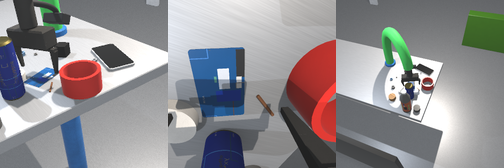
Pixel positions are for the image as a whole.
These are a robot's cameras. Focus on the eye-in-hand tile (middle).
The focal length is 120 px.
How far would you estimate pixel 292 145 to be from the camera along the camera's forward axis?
0.682 ft

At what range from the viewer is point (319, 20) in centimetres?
11.6

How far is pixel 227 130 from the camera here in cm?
16.0

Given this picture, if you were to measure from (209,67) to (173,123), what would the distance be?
7.6cm

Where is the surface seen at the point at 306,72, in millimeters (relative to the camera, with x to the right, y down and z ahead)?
(49, -10, 116)

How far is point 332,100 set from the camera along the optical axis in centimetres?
17.0

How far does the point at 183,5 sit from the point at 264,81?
0.336 ft

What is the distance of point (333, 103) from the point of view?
0.17 metres

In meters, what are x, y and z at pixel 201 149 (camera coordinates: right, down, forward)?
(-0.080, 0.104, 0.174)

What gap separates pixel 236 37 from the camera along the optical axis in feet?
0.35

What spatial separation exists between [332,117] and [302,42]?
0.10 meters

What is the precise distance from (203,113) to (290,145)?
15.5 cm

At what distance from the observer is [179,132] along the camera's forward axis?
5.02 inches

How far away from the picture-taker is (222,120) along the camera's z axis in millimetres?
152

